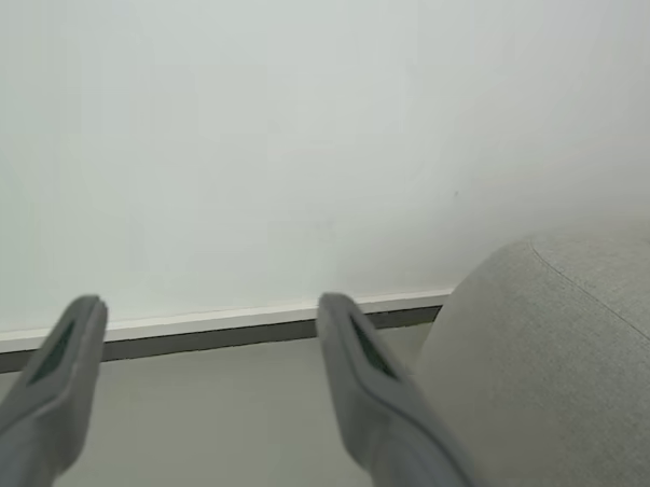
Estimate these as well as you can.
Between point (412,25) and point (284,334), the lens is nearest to point (412,25).
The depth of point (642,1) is 818 millimeters.
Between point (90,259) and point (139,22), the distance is 292 millimeters.
